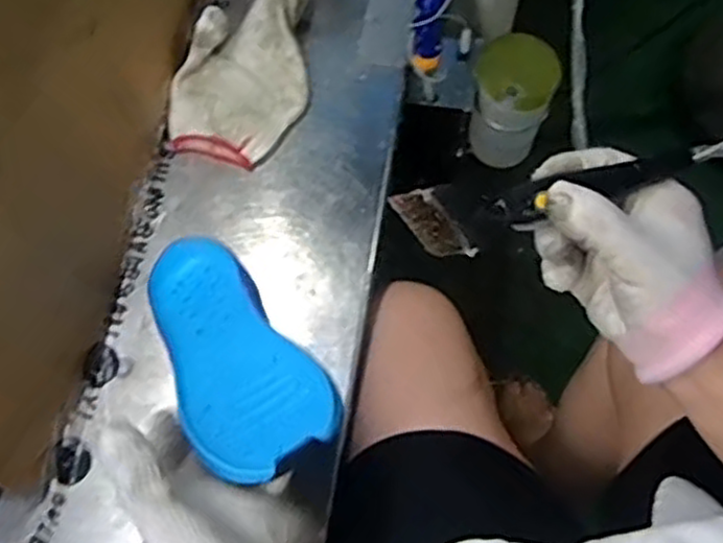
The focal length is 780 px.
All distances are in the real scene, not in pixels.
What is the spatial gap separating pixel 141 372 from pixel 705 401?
393mm

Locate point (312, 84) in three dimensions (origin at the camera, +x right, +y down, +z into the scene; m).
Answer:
(-0.043, -0.165, 0.681)

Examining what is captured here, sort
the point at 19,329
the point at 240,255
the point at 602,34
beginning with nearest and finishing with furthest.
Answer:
1. the point at 19,329
2. the point at 240,255
3. the point at 602,34

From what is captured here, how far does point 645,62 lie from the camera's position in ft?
4.498

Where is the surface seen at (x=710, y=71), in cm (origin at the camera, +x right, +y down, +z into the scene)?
(62.7, -35.9, 139.2)

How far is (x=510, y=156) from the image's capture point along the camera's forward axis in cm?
81.3

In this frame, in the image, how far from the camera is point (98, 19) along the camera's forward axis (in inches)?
21.45

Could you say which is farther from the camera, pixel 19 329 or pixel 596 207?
pixel 19 329

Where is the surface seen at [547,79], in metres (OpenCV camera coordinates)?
(0.176, -0.181, 0.731)

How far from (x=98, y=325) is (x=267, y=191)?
0.172m

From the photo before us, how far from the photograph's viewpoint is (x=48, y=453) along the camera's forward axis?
0.544 metres

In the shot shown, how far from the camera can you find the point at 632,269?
0.359 meters

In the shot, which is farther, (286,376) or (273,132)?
(273,132)

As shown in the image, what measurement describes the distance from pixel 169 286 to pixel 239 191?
4.49 inches

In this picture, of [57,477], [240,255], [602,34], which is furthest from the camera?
[602,34]

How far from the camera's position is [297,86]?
66.9 centimetres

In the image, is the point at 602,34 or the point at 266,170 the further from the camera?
the point at 602,34

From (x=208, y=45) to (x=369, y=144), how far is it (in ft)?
0.527

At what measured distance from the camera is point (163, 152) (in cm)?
65.5

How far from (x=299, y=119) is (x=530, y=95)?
0.224 meters

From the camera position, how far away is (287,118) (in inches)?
25.74

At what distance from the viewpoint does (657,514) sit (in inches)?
18.42

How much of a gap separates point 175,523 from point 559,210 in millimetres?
254
